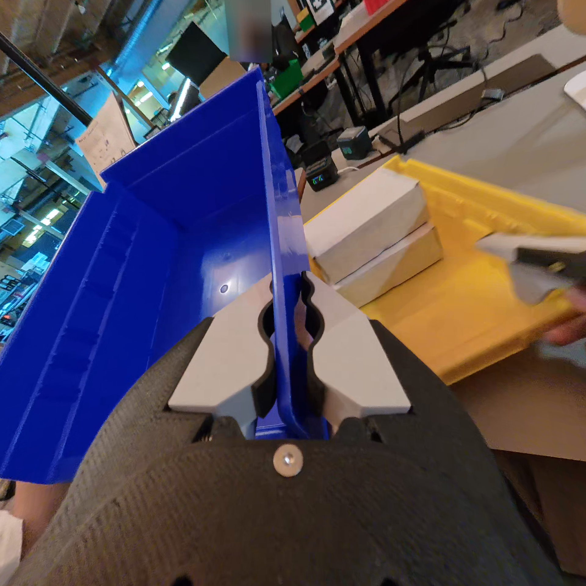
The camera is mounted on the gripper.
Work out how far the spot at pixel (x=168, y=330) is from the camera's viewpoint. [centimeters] 25.9 cm
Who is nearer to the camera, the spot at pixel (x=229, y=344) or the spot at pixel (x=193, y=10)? the spot at pixel (x=229, y=344)
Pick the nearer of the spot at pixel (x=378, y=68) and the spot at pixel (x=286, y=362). the spot at pixel (x=286, y=362)
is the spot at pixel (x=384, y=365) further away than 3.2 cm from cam yep
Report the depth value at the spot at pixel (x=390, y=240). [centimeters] 32.6 cm
